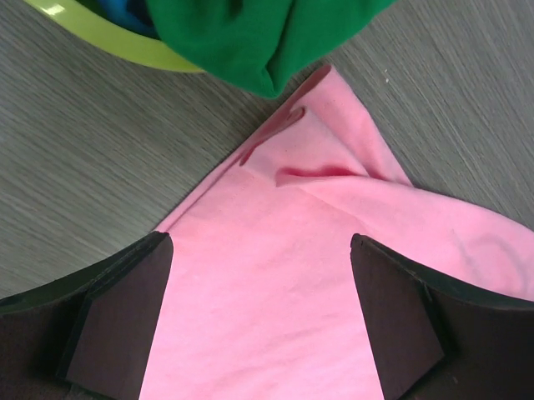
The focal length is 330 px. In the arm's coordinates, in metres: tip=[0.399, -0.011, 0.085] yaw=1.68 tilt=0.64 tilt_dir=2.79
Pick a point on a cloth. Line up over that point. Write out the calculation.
Cloth: at (260, 322)
Going straight down, the gripper lands at: (227, 197)
Offset right in the picture ≈ 0.024 m
Offset up in the picture ≈ -0.106 m
Picture right, in the arm's axes = (cos(yaw), sin(yaw)) = (cos(1.68), sin(1.68)) = (-0.109, 0.994)
Picture up, in the arm's axes = (-sin(yaw), cos(yaw)) = (-0.994, -0.109)
Move = offset right × picture right + offset up × picture up = 0.024 × (-0.109, 0.994) + (-0.106) × (-0.994, -0.109) = (0.103, 0.035) m
New position = tip + move = (0.399, -0.011) + (0.103, 0.035) = (0.502, 0.024) m
Length of the move = √(0.103² + 0.035²) = 0.109 m
Already lined up (within 0.02 m)? 0.109 ≥ 0.02, so no
